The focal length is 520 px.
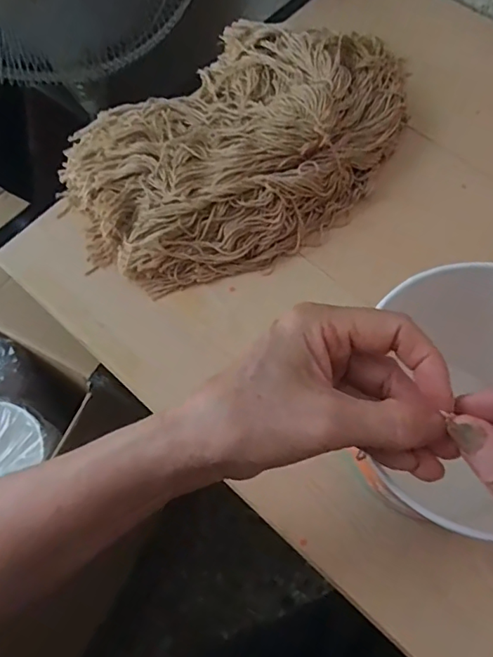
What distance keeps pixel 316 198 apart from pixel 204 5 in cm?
54.9

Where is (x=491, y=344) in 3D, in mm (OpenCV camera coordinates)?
(145, 9, 307)

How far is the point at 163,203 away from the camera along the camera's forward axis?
1.511 ft

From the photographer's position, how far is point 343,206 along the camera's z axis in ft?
1.641

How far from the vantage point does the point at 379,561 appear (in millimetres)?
391

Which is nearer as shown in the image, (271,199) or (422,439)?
(422,439)

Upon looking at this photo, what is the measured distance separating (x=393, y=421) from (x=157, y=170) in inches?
13.30

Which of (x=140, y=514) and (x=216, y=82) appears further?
(x=216, y=82)

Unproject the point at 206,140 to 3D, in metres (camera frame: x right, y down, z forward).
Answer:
(-0.036, -0.172, 0.477)

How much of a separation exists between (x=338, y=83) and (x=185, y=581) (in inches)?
36.83

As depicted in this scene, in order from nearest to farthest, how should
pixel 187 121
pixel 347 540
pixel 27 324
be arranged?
pixel 347 540, pixel 187 121, pixel 27 324

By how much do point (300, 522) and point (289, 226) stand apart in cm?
25.4

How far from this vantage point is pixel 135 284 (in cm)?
47.5

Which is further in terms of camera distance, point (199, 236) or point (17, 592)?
point (199, 236)

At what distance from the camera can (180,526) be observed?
1065 mm

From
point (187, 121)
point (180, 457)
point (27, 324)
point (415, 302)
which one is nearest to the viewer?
point (180, 457)

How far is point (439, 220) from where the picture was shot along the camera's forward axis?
513mm

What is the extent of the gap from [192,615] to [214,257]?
0.831m

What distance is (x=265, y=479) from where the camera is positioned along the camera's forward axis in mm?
408

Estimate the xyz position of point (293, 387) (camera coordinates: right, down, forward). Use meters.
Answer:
(0.021, 0.027, 0.236)

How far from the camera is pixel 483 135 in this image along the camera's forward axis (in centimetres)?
54.4

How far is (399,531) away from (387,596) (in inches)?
1.85

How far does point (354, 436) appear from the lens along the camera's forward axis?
0.230m
